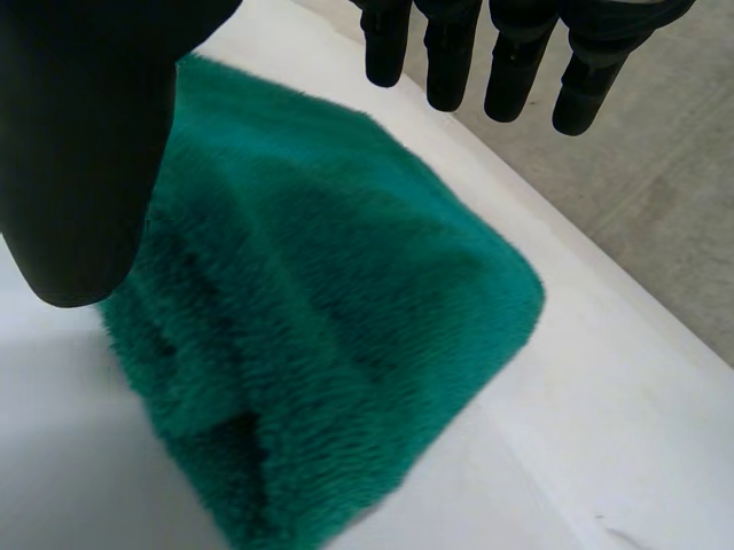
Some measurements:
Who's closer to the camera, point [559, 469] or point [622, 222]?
point [559, 469]
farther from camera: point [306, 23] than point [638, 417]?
yes
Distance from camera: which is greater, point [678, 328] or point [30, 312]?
point [678, 328]
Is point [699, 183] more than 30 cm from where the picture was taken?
yes
